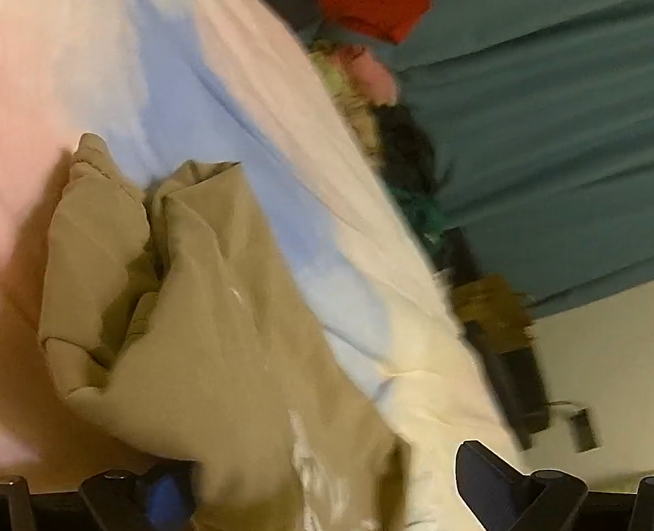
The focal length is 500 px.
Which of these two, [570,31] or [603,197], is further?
[603,197]

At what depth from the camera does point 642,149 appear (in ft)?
5.45

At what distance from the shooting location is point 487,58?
1469 millimetres

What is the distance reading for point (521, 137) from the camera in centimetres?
165.9

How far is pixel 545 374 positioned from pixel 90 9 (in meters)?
2.23

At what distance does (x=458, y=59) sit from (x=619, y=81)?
0.60 m

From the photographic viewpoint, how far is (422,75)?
1.51 metres

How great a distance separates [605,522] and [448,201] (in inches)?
71.99

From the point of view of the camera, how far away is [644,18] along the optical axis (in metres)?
1.32

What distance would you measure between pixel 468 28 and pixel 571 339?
1.46m

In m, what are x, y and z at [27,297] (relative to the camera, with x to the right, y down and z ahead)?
(-0.104, 0.008, 0.155)

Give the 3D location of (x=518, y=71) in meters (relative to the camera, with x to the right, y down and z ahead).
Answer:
(0.610, -0.650, 1.498)

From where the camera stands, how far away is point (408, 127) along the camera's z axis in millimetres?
1410

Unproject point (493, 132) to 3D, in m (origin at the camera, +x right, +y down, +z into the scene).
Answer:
(0.565, -0.471, 1.649)

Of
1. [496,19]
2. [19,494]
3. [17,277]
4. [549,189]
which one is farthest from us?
[549,189]

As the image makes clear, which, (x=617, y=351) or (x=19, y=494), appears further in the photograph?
(x=617, y=351)

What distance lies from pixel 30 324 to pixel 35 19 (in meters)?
0.14

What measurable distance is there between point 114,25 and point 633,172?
6.620ft

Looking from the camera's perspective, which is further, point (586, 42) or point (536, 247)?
point (536, 247)

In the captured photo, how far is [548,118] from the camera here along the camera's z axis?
1606 mm

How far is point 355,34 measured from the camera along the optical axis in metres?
1.29

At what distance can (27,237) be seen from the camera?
0.16 meters

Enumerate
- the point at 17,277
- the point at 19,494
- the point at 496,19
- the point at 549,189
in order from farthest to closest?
the point at 549,189
the point at 496,19
the point at 17,277
the point at 19,494
